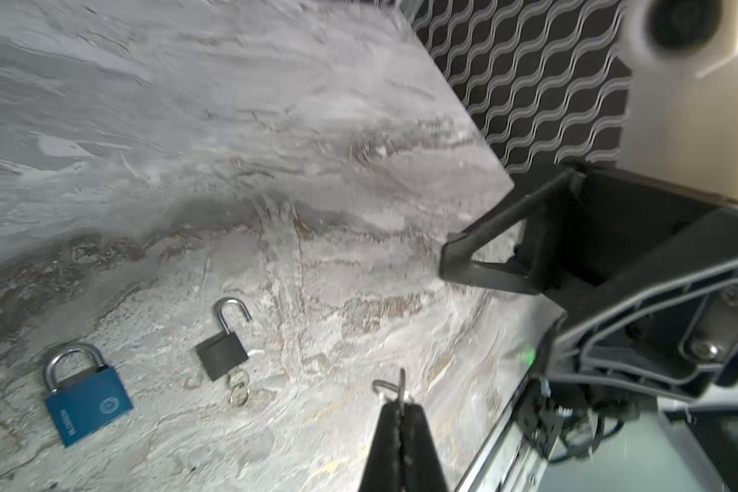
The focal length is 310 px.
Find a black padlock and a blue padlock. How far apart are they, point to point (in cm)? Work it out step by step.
Black padlock: pixel (221, 353), depth ≈ 27.5 cm
Blue padlock: pixel (89, 403), depth ≈ 22.1 cm
Offset across the image ≈ 6.4 cm
Depth offset = 27.5 - 22.1 = 5.4 cm
Total distance = sqrt(offset across the image^2 + depth offset^2) = sqrt(6.4^2 + 5.4^2) = 8.4 cm
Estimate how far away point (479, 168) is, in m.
0.628
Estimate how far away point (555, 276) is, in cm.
16.7
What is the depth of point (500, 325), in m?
0.485
